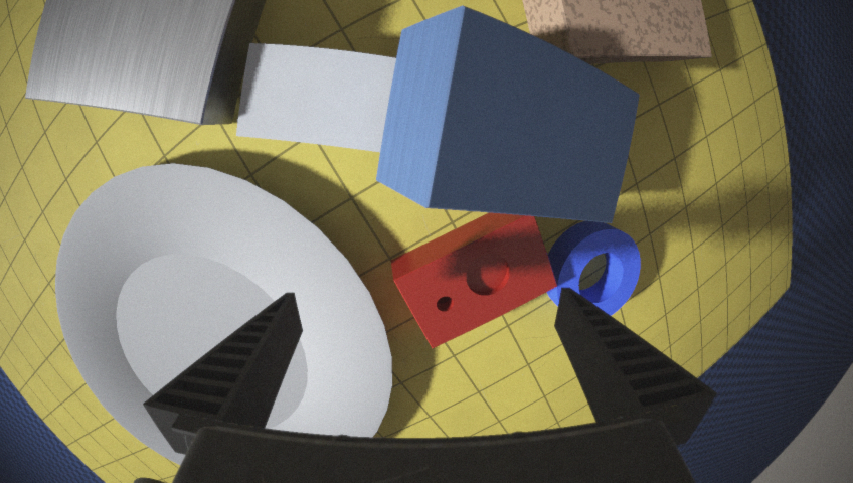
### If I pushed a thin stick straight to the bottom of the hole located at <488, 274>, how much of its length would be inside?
4 mm

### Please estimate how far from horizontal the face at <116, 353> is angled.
18°

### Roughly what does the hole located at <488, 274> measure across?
22 mm

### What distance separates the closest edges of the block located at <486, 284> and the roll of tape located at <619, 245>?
4 mm

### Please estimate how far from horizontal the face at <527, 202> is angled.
19°

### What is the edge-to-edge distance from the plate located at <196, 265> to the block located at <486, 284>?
16 mm

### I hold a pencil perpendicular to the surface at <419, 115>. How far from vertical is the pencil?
71°

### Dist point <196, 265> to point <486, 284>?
158 mm

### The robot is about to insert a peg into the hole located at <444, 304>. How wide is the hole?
9 mm

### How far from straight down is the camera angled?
20°

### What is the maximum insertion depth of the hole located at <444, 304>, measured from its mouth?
9 mm

